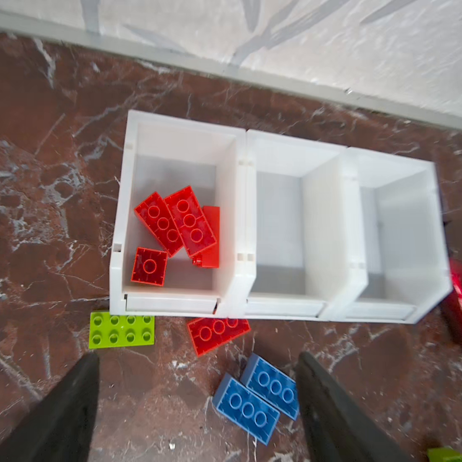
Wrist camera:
- After spinning the image half a turn, is the green brick at (x=112, y=330) on the left-hand side?
- No
- If the red lego at (x=211, y=331) tows the green brick at (x=112, y=330) behind it, which way is the pair heading in the image, right or left?
- Right
